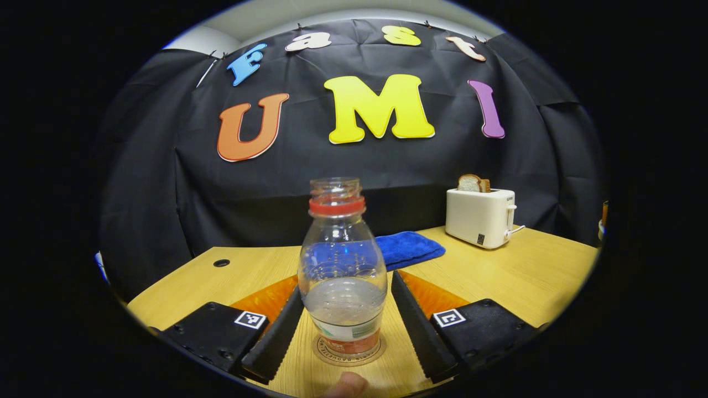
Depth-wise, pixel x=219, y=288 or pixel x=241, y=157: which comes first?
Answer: pixel x=219, y=288
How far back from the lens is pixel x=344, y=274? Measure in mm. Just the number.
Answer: 92
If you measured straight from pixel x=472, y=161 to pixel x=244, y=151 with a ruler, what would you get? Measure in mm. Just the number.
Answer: 759
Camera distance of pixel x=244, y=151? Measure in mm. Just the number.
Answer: 480
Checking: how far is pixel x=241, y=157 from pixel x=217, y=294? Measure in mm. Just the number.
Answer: 463
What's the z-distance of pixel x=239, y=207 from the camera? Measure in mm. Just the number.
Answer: 498
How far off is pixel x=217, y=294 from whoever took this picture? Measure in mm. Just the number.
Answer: 225
